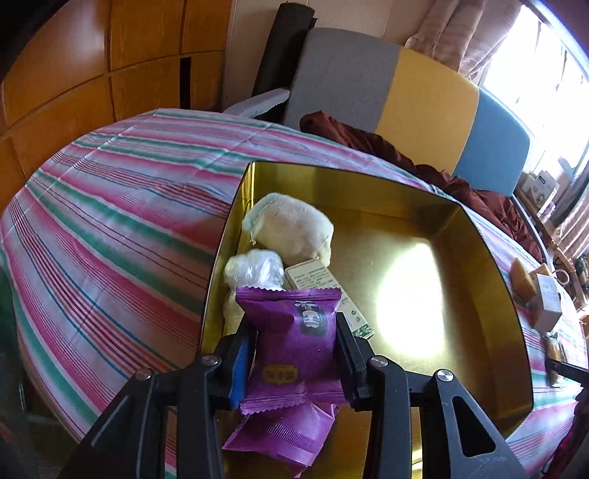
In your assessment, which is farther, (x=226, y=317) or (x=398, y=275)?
(x=398, y=275)

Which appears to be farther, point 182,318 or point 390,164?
point 390,164

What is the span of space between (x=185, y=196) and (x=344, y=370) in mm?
248

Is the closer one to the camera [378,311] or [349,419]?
[349,419]

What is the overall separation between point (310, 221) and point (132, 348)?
17.5 cm

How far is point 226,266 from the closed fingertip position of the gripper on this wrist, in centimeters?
5.5

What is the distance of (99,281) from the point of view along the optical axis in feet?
0.511

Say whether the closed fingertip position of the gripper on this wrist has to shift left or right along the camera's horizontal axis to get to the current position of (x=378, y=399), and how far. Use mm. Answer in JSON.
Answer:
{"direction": "right", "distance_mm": 28}

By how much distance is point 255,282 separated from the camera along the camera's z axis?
147mm

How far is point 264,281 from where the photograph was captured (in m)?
0.150

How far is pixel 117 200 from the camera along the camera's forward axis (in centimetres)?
22.2

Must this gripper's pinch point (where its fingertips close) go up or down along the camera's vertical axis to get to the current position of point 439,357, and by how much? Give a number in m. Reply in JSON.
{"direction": "down", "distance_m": 0.058}

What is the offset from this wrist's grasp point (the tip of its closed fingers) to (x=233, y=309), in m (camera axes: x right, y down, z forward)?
(-0.036, -0.003, 0.002)

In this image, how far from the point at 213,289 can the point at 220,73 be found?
133.1 cm

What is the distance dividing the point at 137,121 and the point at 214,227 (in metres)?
0.482

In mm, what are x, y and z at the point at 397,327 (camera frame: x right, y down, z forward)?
(91, 61, 177)

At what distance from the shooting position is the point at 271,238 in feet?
0.586

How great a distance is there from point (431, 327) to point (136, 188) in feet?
1.264

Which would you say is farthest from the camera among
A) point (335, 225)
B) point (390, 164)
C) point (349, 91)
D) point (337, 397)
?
point (349, 91)

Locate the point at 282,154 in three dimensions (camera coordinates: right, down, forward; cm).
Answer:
(-1.7, -16.1, 32.9)

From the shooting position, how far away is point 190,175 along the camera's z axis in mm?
266

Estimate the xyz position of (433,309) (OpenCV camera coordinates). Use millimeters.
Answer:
(142, 52, 193)

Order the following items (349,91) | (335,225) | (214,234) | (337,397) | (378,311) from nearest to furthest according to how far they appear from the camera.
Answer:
1. (337,397)
2. (378,311)
3. (214,234)
4. (335,225)
5. (349,91)

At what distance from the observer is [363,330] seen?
0.131 m

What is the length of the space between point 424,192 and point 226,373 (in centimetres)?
27.4

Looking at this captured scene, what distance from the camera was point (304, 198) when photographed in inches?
9.77

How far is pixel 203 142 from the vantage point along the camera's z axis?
331 millimetres
